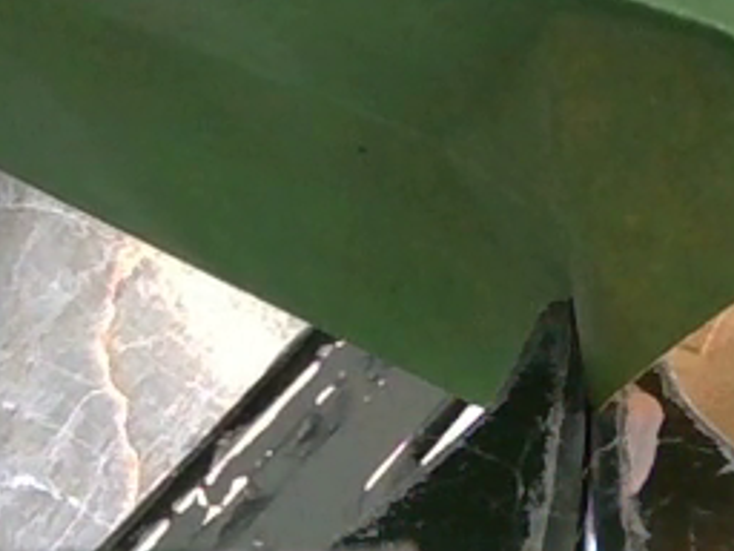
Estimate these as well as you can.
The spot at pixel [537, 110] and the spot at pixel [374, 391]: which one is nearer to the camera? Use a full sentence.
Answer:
Looking at the spot at pixel [537, 110] and the spot at pixel [374, 391], the camera sits closer to the spot at pixel [537, 110].
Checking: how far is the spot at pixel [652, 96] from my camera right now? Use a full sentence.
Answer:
The spot at pixel [652, 96] has a depth from the camera of 3.5 inches.
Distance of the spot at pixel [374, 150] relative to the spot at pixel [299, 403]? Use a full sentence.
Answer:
The segment joining the spot at pixel [299, 403] and the spot at pixel [374, 150] has a length of 9.4 inches.
